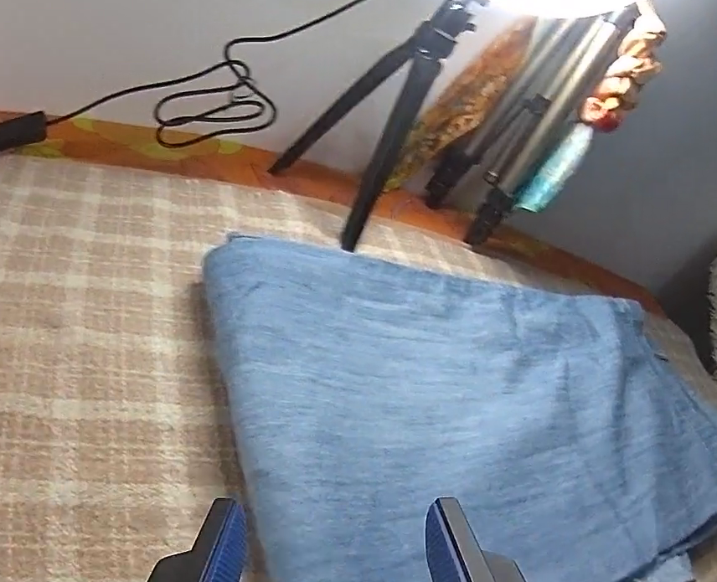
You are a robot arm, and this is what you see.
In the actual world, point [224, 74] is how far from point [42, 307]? Best guess: 25.5 cm.
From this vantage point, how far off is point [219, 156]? The depth is 36.2 cm.
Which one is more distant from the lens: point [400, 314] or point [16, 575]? Point [400, 314], I'd say.
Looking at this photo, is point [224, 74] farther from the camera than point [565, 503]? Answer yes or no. yes
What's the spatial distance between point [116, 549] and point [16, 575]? They're about 3.7 cm apart.
